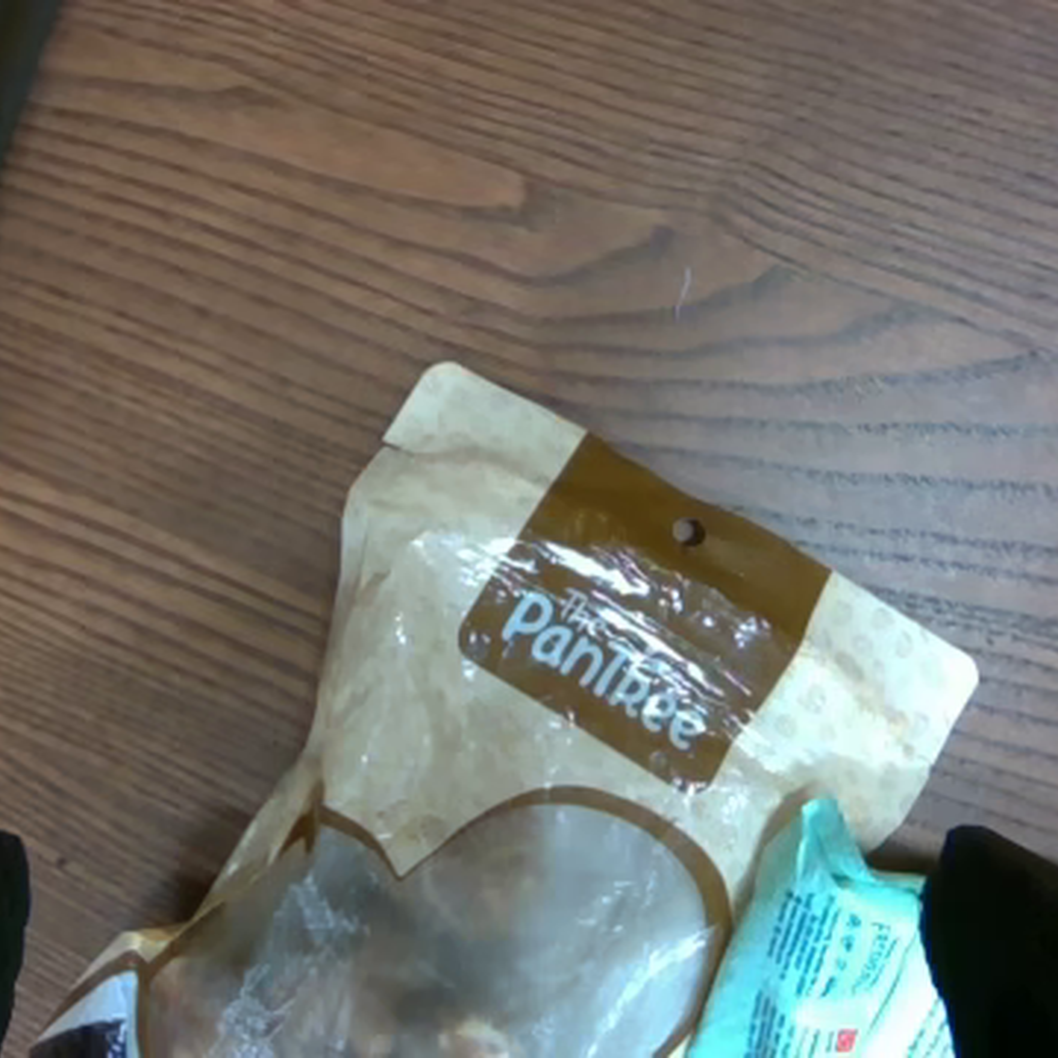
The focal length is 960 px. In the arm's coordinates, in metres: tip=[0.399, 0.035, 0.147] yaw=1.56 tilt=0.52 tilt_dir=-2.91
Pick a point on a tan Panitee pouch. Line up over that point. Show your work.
Tan Panitee pouch: pixel (615, 677)
Going straight down, the gripper lands at: (533, 701)
Gap right in the picture ≈ 0.019 m
Gap up in the picture ≈ 0.006 m
Picture right, in the arm's axes = (cos(yaw), sin(yaw)) = (cos(1.56), sin(1.56)) = (0.011, 1.000)
Picture up, in the arm's axes = (-sin(yaw), cos(yaw)) = (-1.000, 0.011)
Move = gap right × picture right + gap up × picture up = 0.019 × (0.011, 1.000) + 0.006 × (-1.000, 0.011) = (-0.006, 0.019) m
Goal = tip + move = (0.399, 0.035) + (-0.006, 0.019) = (0.393, 0.054) m
Distance to move = √((-0.006)² + 0.019²) = 0.01992 m
Lined up to begin with (within 0.02 m)? 0.01992 < 0.02, so yes
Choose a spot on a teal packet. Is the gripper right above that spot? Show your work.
Teal packet: pixel (824, 988)
Going straight down, the gripper lands at: (533, 701)
Gap right in the picture ≈ 0.064 m
Gap up in the picture ≈ -0.059 m
Picture right, in the arm's axes = (cos(yaw), sin(yaw)) = (cos(1.56), sin(1.56)) = (0.011, 1.000)
Picture up, in the arm's axes = (-sin(yaw), cos(yaw)) = (-1.000, 0.011)
Move = gap right × picture right + gap up × picture up = 0.064 × (0.011, 1.000) + (-0.059) × (-1.000, 0.011) = (0.060, 0.063) m
Goal = tip + move = (0.399, 0.035) + (0.060, 0.063) = (0.459, 0.098) m
Distance to move = √(0.060² + 0.063²) = 0.087 m
Lined up (within 0.02 m)? 0.087 ≥ 0.02, so no
